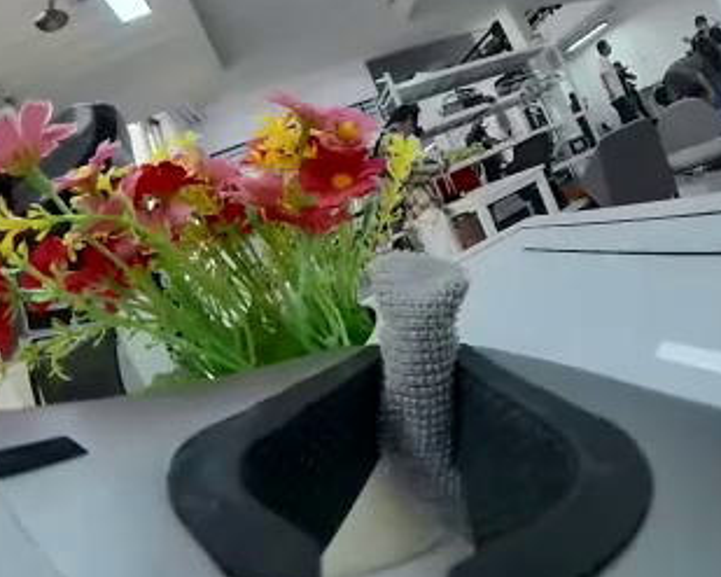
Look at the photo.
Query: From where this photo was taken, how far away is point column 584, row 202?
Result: About 3.07 m
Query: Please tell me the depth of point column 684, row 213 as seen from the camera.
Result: About 0.26 m
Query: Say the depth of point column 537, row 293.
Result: About 0.30 m
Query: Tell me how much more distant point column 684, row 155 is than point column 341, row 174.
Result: About 1.29 m
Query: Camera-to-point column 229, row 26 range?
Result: About 2.51 m
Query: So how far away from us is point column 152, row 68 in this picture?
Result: About 2.71 m
